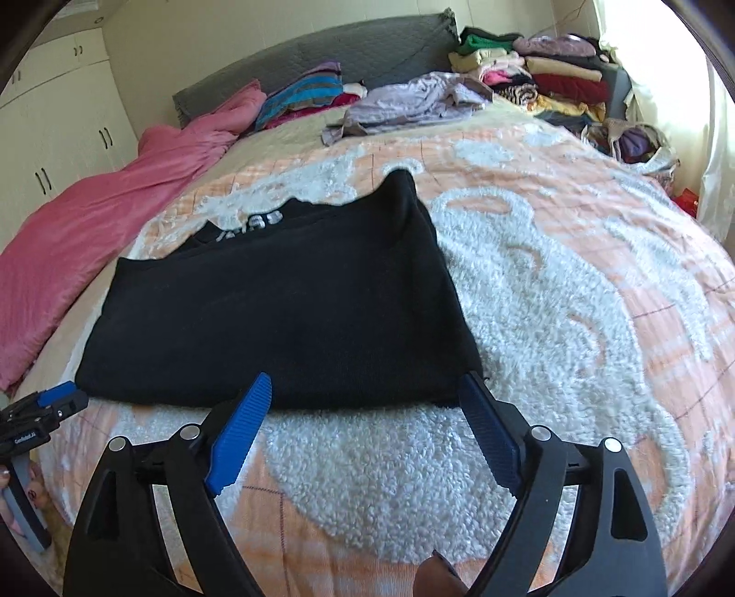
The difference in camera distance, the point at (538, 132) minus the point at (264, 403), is 13 inches.
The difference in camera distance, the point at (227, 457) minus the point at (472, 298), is -5 inches.
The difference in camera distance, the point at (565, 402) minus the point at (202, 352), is -3 inches.
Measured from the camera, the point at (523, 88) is 38 inches away.
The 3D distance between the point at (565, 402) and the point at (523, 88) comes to 63 inches.
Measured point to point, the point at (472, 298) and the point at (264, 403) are 6 inches apart.
